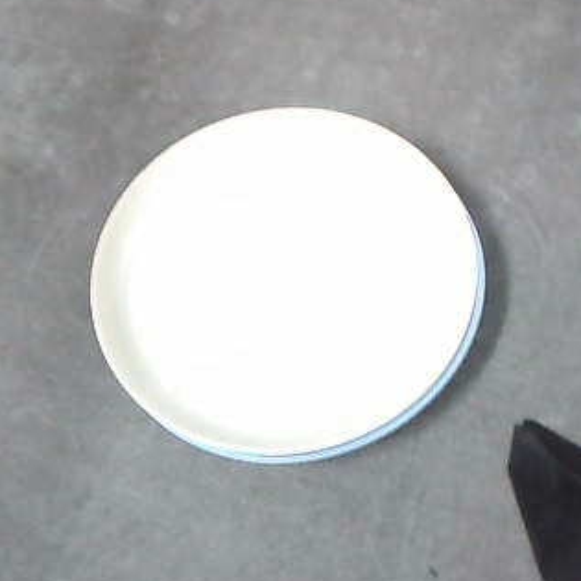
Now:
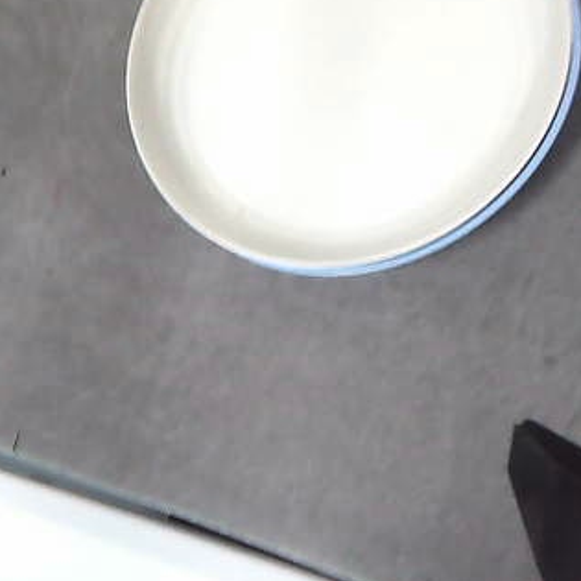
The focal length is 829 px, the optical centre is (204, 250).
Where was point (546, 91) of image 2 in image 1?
[452, 331]
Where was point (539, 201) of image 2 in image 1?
[438, 425]
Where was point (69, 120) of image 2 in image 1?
[28, 285]
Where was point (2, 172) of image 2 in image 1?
out of view
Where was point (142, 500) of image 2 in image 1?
out of view
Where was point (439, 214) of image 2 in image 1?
[352, 422]
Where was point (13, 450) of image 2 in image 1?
out of view
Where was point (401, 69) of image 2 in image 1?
[332, 291]
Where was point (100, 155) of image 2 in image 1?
[51, 321]
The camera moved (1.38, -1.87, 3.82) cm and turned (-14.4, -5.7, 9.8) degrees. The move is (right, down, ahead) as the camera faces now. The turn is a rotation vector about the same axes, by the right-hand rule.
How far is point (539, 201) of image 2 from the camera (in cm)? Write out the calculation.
Same point in image 1: (438, 425)
Lens distortion: small
Without the rotation = (438, 425) rotated by (14.4, 5.7, -9.8) degrees = (535, 167)
Disparity in y = 167 - 201 = -34 px
Pixels from centre = 167 - 250 = -83 px
Depth = (focal length × move down - pixels from centre × move ahead) / disparity = (829 × (-1.87) - (-83) × 3.82) / (-34) = (-1550.23 - (-317.06)) / (-34) = -1233.17 / (-34) = 36.3 cm
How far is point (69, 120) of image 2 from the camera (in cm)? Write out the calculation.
Same point in image 1: (28, 285)
Lens distortion: small
Without the rotation = (28, 285) rotated by (14.4, 5.7, -9.8) degrees = (101, 99)
Disparity in x = 101 - 69 = 32 px
Pixels from centre = 101 - 204 = -103 px
Depth = (focal length × move right - pixels from centre × move ahead) / disparity = (829 × 1.38 - (-103) × 3.82) / 32 = (1144.02 - (-393.46)) / 32 = 1537.48 / 32 = 48.0 cm
